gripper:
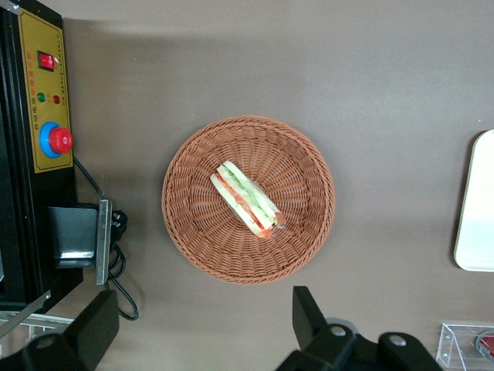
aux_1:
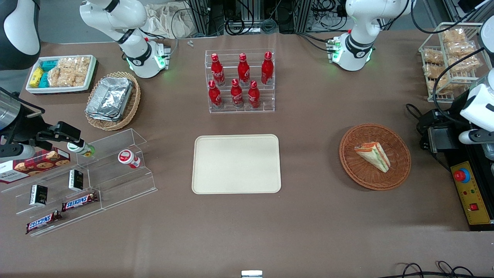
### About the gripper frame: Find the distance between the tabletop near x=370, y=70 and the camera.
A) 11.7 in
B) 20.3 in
B)

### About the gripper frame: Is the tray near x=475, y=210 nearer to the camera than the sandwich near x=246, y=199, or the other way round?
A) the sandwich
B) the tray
A)

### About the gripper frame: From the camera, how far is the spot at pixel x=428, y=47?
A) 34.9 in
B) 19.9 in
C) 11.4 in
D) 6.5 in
B)

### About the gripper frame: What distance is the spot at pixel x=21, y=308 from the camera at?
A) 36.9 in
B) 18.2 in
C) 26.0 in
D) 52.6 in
B)

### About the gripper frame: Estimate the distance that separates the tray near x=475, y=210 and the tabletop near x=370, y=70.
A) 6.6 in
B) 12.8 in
B)

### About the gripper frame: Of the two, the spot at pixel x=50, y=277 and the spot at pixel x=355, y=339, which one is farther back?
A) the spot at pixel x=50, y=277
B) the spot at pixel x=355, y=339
A)

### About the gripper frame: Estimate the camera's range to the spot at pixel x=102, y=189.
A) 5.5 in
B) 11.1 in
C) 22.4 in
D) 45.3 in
C)

